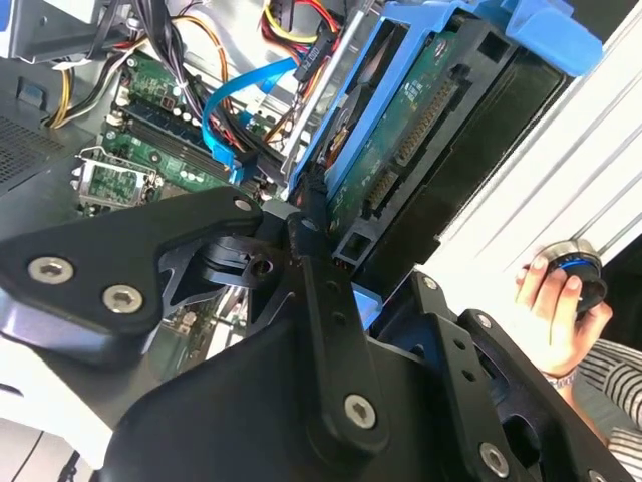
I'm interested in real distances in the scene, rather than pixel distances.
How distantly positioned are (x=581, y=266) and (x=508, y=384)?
0.390m

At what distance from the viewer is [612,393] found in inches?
27.37

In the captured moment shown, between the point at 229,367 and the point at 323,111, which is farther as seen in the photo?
the point at 323,111

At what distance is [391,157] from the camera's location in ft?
0.356

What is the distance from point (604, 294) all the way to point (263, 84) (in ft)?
1.309

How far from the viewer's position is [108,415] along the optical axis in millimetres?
58

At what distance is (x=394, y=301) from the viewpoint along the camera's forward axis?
4.78 inches

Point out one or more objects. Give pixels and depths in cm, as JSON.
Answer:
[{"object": "round knob", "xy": [577, 269], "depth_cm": 41.3}]

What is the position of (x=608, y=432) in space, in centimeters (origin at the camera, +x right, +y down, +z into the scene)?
(49.1, 32.8, 66.8)

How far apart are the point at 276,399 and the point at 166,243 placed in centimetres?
3.9

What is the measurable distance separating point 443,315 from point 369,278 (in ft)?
0.082

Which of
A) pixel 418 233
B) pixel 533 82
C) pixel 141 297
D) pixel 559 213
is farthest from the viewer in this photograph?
pixel 559 213

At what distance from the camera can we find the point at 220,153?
0.196 metres

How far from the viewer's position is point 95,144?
38.1 cm

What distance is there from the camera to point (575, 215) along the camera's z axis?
1.382 feet

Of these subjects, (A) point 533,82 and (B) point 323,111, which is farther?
(B) point 323,111

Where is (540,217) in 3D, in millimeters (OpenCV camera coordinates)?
(237, -23, 424)

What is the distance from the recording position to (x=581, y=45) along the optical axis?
83 millimetres
